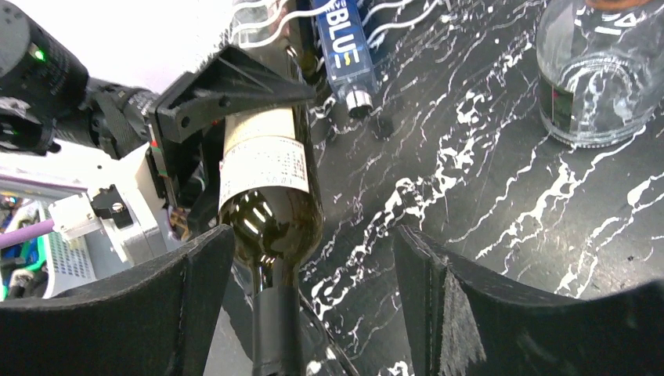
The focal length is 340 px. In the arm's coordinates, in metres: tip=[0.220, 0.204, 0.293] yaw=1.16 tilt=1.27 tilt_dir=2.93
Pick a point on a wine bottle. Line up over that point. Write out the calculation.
Wine bottle: at (270, 211)
Spot straight below the gripper: (457, 278)
Gap right in the image ≈ -0.059 m
Gap up in the image ≈ 0.028 m
Image right, in the arm's axes = (cos(yaw), sin(yaw)) = (cos(1.16), sin(1.16)) = (0.399, 0.917)
Image up, in the arm's axes = (-sin(yaw), cos(yaw)) = (-0.917, 0.399)
Move = gap right × image right + gap up × image up = -0.059 × (0.399, 0.917) + 0.028 × (-0.917, 0.399) = (-0.049, -0.043) m
Goal = tip + move = (0.220, 0.204) + (-0.049, -0.043) = (0.171, 0.161) m
Length of the move = √((-0.049)² + (-0.043)²) = 0.065 m
Lined up to begin with (within 0.02 m)? 0.065 ≥ 0.02, so no
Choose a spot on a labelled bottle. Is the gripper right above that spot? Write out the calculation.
Labelled bottle: at (600, 41)
Spot straight below the gripper: (457, 278)
Gap right in the image ≈ 0.143 m
Gap up in the image ≈ 0.133 m
Image right, in the arm's axes = (cos(yaw), sin(yaw)) = (cos(1.16), sin(1.16)) = (0.399, 0.917)
Image up, in the arm's axes = (-sin(yaw), cos(yaw)) = (-0.917, 0.399)
Move = gap right × image right + gap up × image up = 0.143 × (0.399, 0.917) + 0.133 × (-0.917, 0.399) = (-0.065, 0.184) m
Goal = tip + move = (0.220, 0.204) + (-0.065, 0.184) = (0.155, 0.388) m
Length of the move = √((-0.065)² + 0.184²) = 0.195 m
Lined up (within 0.02 m)? 0.195 ≥ 0.02, so no
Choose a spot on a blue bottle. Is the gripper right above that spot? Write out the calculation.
Blue bottle: at (351, 77)
Spot straight below the gripper: (457, 278)
Gap right in the image ≈ -0.082 m
Gap up in the image ≈ 0.246 m
Image right, in the arm's axes = (cos(yaw), sin(yaw)) = (cos(1.16), sin(1.16)) = (0.399, 0.917)
Image up, in the arm's axes = (-sin(yaw), cos(yaw)) = (-0.917, 0.399)
Move = gap right × image right + gap up × image up = -0.082 × (0.399, 0.917) + 0.246 × (-0.917, 0.399) = (-0.258, 0.023) m
Goal = tip + move = (0.220, 0.204) + (-0.258, 0.023) = (-0.038, 0.227) m
Length of the move = √((-0.258)² + 0.023²) = 0.259 m
Lined up (within 0.02 m)? 0.259 ≥ 0.02, so no
